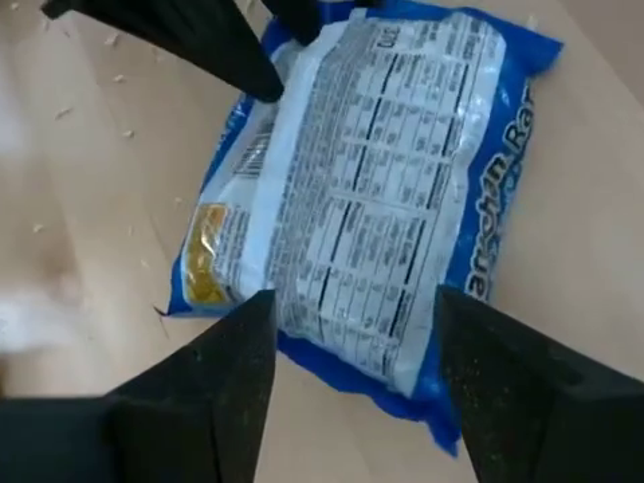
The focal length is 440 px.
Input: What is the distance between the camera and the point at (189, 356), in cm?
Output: 7.0 centimetres
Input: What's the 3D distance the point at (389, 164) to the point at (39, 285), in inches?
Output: 7.5 inches
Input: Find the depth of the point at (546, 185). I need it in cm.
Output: 15.3 centimetres
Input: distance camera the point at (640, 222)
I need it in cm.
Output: 14.3 centimetres
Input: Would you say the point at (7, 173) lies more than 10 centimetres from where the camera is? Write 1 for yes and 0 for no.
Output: 1
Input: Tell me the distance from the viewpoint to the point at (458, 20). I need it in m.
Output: 0.159 metres
